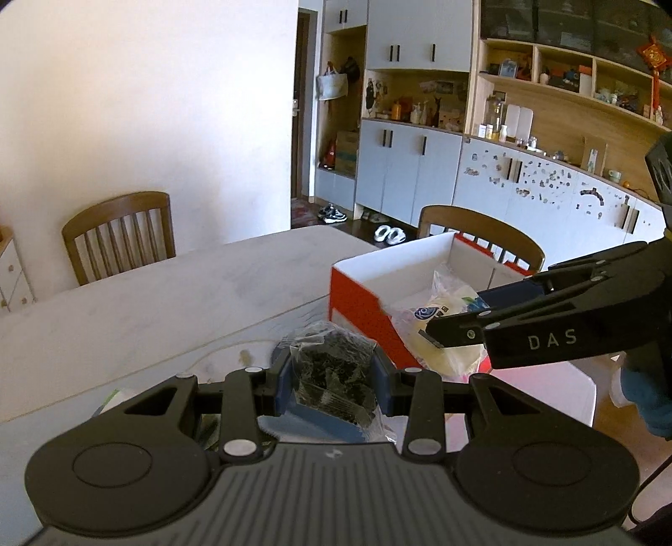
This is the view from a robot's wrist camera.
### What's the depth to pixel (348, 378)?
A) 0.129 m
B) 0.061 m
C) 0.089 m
A

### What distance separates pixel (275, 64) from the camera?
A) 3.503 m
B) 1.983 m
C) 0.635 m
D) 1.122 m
D

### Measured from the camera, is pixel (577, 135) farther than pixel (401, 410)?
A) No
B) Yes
B

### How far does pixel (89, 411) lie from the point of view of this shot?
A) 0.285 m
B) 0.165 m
A

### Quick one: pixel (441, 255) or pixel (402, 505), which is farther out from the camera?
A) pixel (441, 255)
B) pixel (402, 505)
A

